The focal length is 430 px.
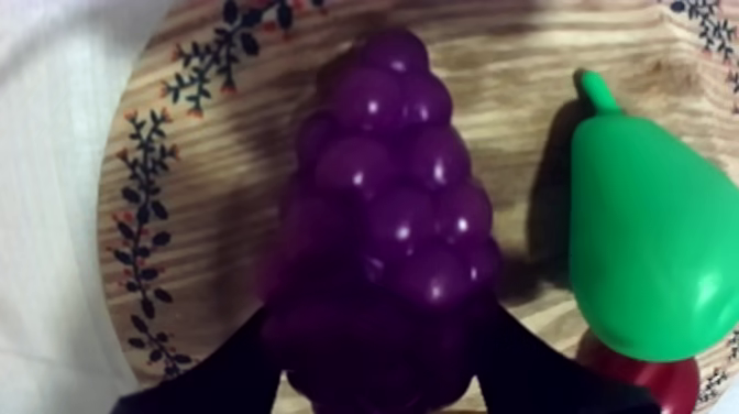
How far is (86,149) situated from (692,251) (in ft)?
0.719

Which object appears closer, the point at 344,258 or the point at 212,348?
the point at 344,258

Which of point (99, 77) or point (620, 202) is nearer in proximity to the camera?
point (620, 202)

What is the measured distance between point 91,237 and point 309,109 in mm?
116

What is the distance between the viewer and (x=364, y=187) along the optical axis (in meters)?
0.102

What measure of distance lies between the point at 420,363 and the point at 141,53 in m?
0.145

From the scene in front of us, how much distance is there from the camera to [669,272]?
0.316ft

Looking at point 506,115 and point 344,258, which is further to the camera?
point 506,115

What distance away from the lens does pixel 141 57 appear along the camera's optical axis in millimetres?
126

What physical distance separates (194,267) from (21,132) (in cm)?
11.0

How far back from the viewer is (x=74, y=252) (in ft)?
0.533

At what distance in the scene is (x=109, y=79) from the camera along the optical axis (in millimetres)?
141

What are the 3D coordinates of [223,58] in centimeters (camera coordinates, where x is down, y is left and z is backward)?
(-5.0, 4.8, -12.9)

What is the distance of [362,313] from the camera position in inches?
3.92

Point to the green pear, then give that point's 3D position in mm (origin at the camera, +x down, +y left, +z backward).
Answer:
[649, 242], at (9, -78, -100)

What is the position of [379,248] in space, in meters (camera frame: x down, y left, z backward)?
(0.009, -0.003, -0.101)

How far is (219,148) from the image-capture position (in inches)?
5.49

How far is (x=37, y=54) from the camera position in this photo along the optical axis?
13.6cm
